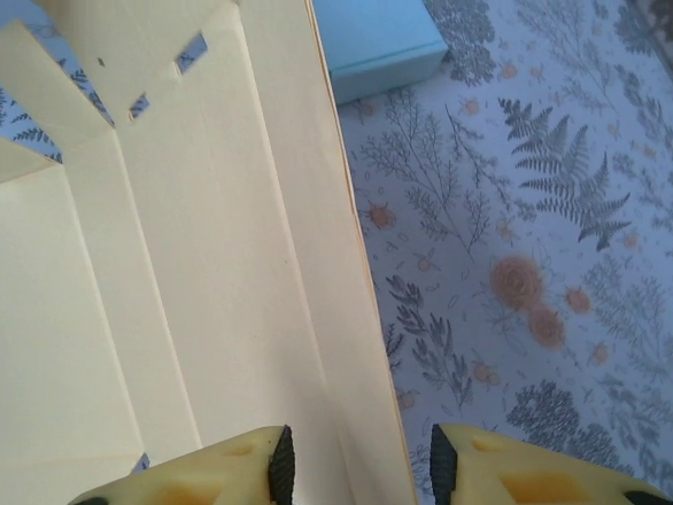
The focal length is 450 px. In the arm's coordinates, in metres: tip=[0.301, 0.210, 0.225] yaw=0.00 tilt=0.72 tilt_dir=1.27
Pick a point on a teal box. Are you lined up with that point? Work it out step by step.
Teal box: at (384, 45)
Going straight down, the gripper lands at: (281, 407)
Gap right in the image: about 0.065 m
Gap up in the image: about 0.251 m
Image right, in the arm's axes = (cos(yaw), sin(yaw)) = (cos(0.00), sin(0.00)) = (1.000, 0.000)
Image up, in the arm's axes = (-sin(yaw), cos(yaw)) = (0.000, 1.000)
Move = gap right * image right + gap up * image up = 0.065 * (1.000, 0.000) + 0.251 * (0.000, 1.000) = (0.065, 0.251) m
Goal = tip + move = (0.301, 0.210) + (0.065, 0.251) = (0.366, 0.461) m
Distance to move = sqrt(0.065^2 + 0.251^2) = 0.259 m
Lined up (within 0.02 m)? 0.259 >= 0.02, so no
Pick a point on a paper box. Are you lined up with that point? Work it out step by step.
Paper box: at (183, 298)
Going straight down, the gripper lands at: (281, 407)
Gap right in the image: about -0.048 m
Gap up in the image: about 0.045 m
Image right, in the arm's axes = (cos(yaw), sin(yaw)) = (cos(0.00), sin(0.00)) = (1.000, 0.000)
Image up, in the arm's axes = (-sin(yaw), cos(yaw)) = (0.000, 1.000)
Move = gap right * image right + gap up * image up = -0.048 * (1.000, 0.000) + 0.045 * (0.000, 1.000) = (-0.048, 0.045) m
Goal = tip + move = (0.301, 0.210) + (-0.048, 0.045) = (0.253, 0.255) m
Distance to move = sqrt((-0.048)^2 + 0.045^2) = 0.066 m
Lined up (within 0.02 m)? 0.066 >= 0.02, so no
